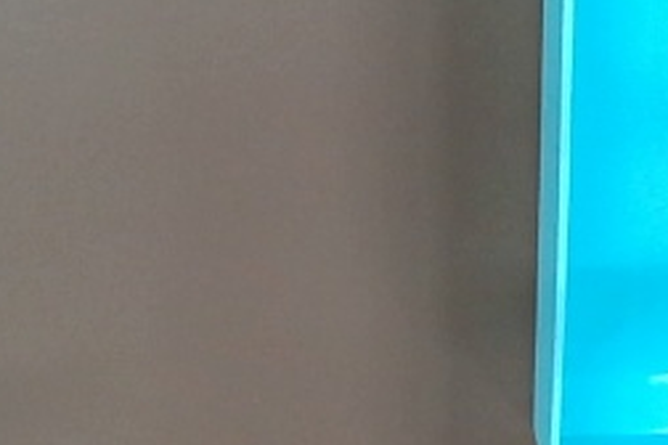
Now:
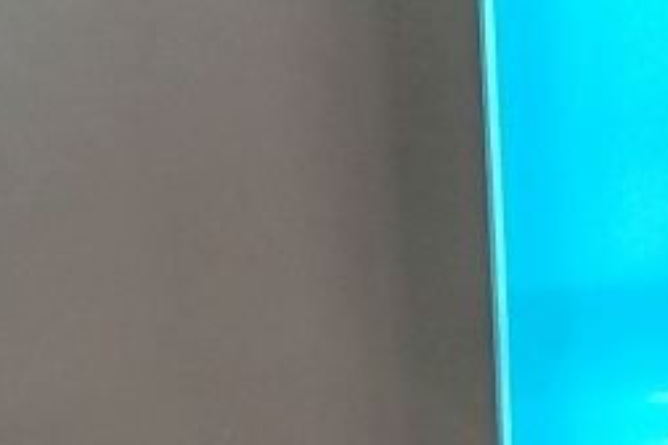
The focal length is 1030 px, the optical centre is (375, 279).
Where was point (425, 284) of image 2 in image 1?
[469, 255]
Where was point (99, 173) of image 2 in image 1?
[138, 124]
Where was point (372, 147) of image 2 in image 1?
[424, 110]
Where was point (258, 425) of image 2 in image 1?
[289, 391]
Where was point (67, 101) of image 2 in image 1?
[109, 48]
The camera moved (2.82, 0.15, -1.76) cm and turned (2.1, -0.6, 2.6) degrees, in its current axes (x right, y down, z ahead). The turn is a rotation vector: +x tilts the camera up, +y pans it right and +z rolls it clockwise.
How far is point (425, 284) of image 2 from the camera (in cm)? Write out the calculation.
Same point in image 1: (469, 255)
Lens distortion: small
With the camera's turn undone = (469, 255) rotated by (-2.1, 0.6, -2.6) degrees = (480, 288)
Shift in x = 480 − 425 = 55 px
Pixels from centre = 480 − 375 = 105 px
Depth = (focal length × move right − pixels from centre × move ahead) / shift = (1030 × 2.82 − 105 × (-1.76)) / 55 = (2904.6 − (-184.8)) / 55 = 3089.4 / 55 = 56.2 cm
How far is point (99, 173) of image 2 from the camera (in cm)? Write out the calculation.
Same point in image 1: (138, 124)
Lens distortion: small
With the camera's turn undone = (138, 124) rotated by (-2.1, 0.6, -2.6) degrees = (145, 173)
Shift in x = 145 − 99 = 46 px
Pixels from centre = 145 − 375 = -230 px
Depth = (focal length × move right − pixels from centre × move ahead) / shift = (1030 × 2.82 − (-230) × (-1.76)) / 46 = (2904.6 − 404.8) / 46 = 2499.8 / 46 = 54.3 cm
